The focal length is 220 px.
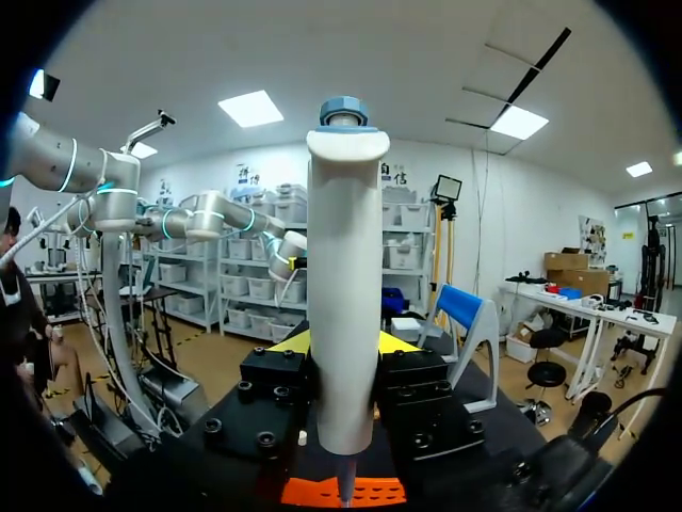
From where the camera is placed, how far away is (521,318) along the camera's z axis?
2.412 metres

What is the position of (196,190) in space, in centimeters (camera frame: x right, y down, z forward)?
(-245.9, -97.4, 302.9)

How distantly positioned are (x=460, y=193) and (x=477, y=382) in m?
2.662

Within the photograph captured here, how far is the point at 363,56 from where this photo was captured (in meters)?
1.283

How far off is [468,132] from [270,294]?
10.069ft

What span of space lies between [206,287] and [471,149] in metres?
3.974

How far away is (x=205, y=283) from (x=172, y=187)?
2.287 m

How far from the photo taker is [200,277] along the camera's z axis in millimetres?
2903

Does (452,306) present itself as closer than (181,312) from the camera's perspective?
Yes

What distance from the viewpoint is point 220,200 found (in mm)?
714

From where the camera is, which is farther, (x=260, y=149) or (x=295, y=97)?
(x=260, y=149)

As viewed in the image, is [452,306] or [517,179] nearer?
[452,306]

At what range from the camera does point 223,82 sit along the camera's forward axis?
145.6cm

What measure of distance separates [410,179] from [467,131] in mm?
1008

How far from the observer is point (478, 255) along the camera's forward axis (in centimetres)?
255.8

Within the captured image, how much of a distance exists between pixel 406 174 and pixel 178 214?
2.592 m

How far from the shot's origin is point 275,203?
2.322 metres

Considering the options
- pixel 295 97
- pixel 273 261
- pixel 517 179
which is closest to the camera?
pixel 273 261

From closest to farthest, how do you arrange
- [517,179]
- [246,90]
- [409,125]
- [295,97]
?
[246,90] → [295,97] → [409,125] → [517,179]

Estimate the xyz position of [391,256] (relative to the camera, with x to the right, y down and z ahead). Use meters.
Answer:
(0.438, 0.066, 2.122)

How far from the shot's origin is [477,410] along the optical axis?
0.343m

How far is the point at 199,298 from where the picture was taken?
2.711 metres

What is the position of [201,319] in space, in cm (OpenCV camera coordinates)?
(-189.0, 91.8, 241.6)
